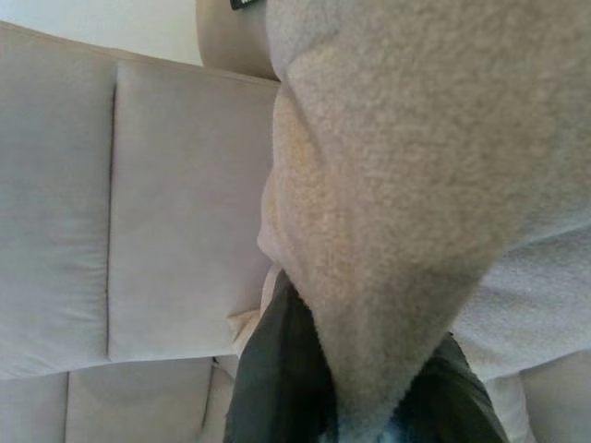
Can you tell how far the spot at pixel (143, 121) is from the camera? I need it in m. Looks like 0.567 metres.
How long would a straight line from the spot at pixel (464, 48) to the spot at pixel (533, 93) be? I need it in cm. I'd say 1.5 centimetres.
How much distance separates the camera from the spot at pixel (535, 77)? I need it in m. About 0.065 metres from the camera.
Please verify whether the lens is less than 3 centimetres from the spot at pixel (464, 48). No.
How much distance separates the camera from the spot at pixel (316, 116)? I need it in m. Close to 0.061 metres.
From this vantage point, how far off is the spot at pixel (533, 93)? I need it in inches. The camera is 2.6 inches from the spot at pixel (533, 93).
